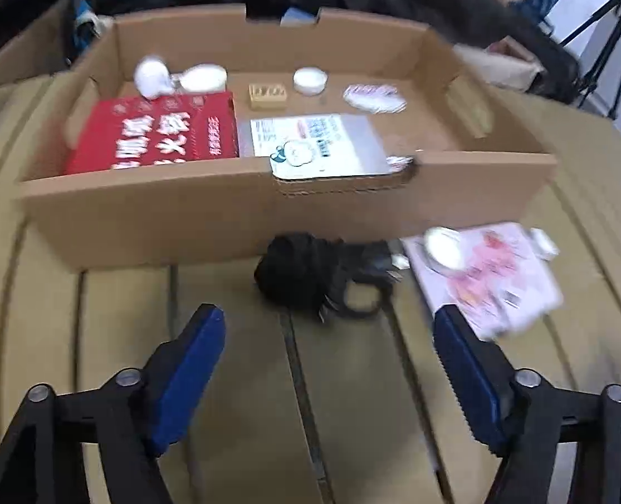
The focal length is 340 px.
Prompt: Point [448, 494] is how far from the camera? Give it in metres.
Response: 0.133 metres

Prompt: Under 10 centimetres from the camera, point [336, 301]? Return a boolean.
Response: false

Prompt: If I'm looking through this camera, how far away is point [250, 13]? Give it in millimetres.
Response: 407 millimetres

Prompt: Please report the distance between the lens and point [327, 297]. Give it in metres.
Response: 0.172 metres

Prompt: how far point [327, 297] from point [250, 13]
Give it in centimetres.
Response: 44.8 centimetres

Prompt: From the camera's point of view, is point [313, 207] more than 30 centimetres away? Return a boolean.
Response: false

